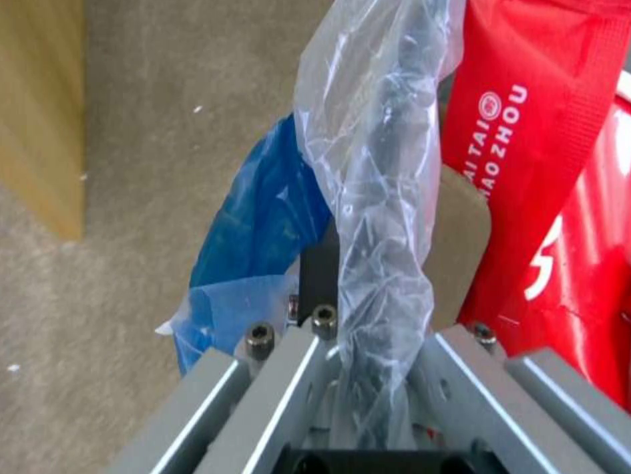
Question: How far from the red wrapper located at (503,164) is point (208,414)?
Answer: ~117 mm

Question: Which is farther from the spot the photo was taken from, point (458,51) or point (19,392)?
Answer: Point (19,392) is the farther one.

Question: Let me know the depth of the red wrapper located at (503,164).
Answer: About 121 mm.

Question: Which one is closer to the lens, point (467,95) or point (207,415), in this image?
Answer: Pretty sure it's point (207,415).

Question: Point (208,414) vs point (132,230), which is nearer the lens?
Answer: It's point (208,414).

